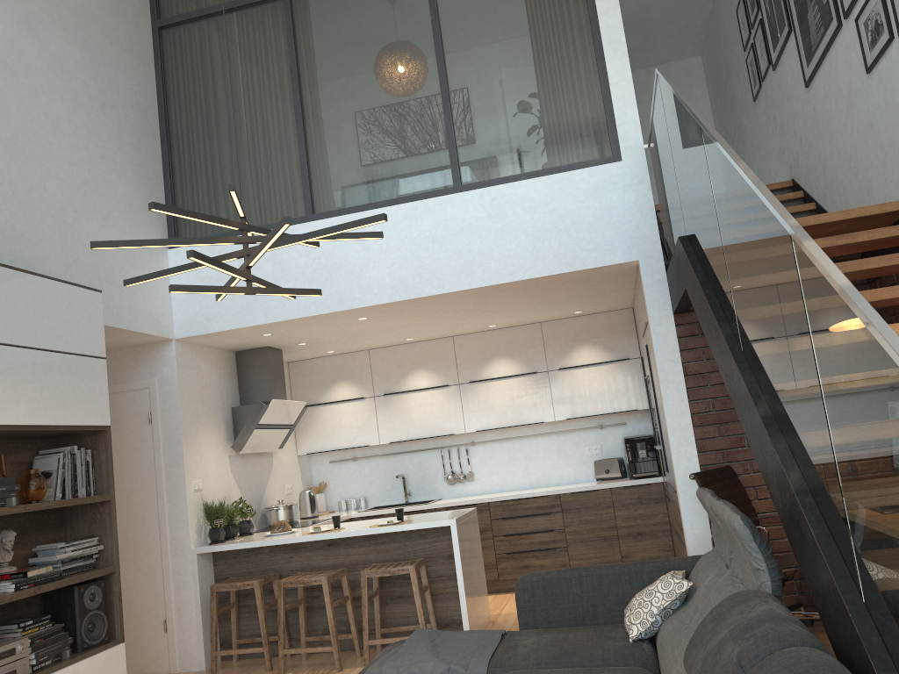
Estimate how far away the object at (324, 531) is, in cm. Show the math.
Edge pixels: (302, 532), (345, 529)
Actual size ≈ 30.9 cm
Size in pixels = √((345 − 302)² + (532 − 529)²) = 43 px
Focal length ≈ 780 px
Distance = focal length × actual size / size in pixels = 780 × 30.9 / 43 = 560.5 cm
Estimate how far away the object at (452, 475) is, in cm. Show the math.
Edge pixels: (458, 446), (463, 482)
Actual size ≈ 35.8 cm
Size in pixels = √((463 − 458)² + (482 − 446)²) = 36 px
Distance = focal length × actual size / size in pixels = 780 × 35.8 / 36 = 775.7 cm
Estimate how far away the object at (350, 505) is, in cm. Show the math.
Edge pixels: (338, 508), (366, 504)
Actual size ≈ 28.8 cm
Size in pixels = √((366 − 338)² + (508 − 504)²) = 28 px
Distance = focal length × actual size / size in pixels = 780 × 28.8 / 28 = 802.3 cm
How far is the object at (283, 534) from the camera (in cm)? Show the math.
Edge pixels: (265, 537), (301, 531)
Actual size ≈ 28.1 cm
Size in pixels = √((301 − 265)² + (537 − 531)²) = 36 px
Distance = focal length × actual size / size in pixels = 780 × 28.1 / 36 = 608.8 cm
